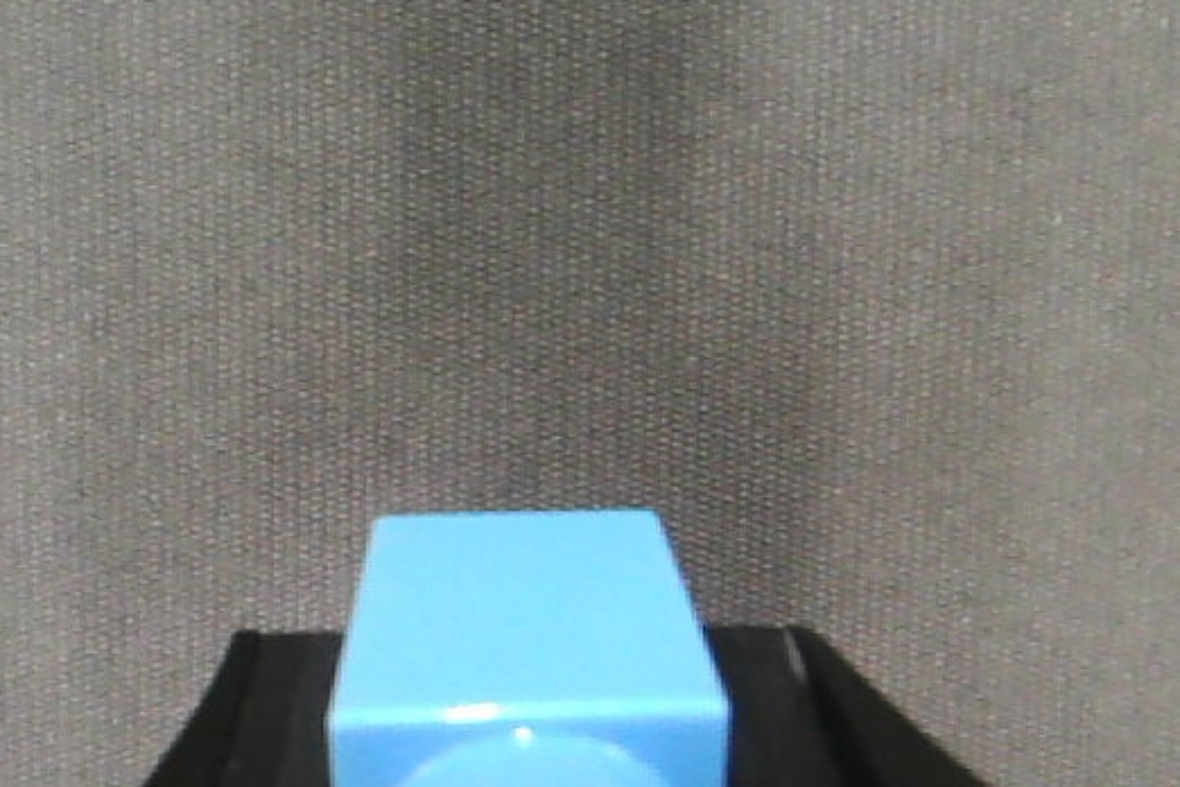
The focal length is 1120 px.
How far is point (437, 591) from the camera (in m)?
0.10
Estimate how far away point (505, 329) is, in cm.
19.7
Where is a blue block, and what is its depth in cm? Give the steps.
Location: (532, 713)
Edge pixels: (331, 753), (724, 750)
Apparent size = √((724 − 331)² + (753 − 750)²) = 393 px
True size ≈ 2.9 cm
Distance = focal length × true size ÷ apparent size = 1120 × 2.9 ÷ 393 = 8.3 cm
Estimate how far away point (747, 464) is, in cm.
19.8
